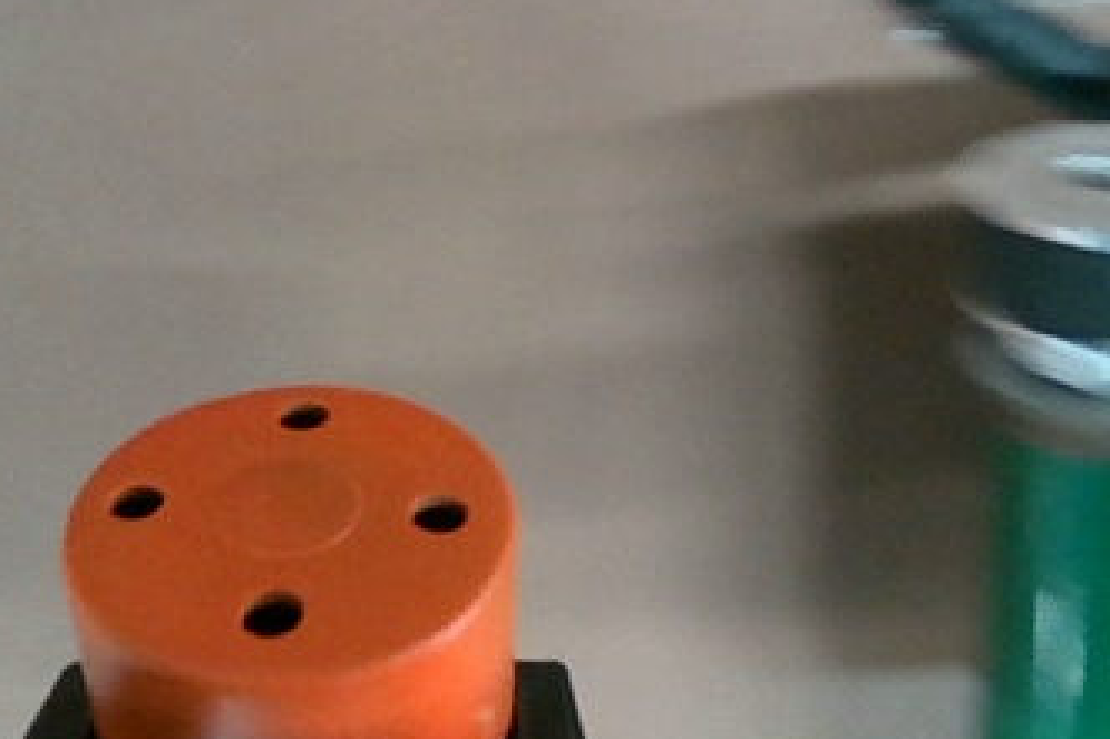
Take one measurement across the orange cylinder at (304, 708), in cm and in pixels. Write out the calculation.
Actual size ≈ 4.1 cm
Opposite edges: (95, 708), (509, 708)
Size in the image = 509 − 95 = 414 px
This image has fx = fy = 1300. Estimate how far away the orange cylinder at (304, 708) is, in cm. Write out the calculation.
Distance = focal length × actual size ÷ size in the image = 1300 × 4.1 ÷ 414 = 12.9 cm
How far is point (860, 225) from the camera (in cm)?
19.9
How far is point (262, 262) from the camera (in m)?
0.21
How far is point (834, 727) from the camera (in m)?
0.25
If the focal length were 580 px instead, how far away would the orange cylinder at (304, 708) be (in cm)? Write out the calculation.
Distance = focal length × actual size ÷ size in the image = 580 × 4.1 ÷ 414 = 5.7 cm
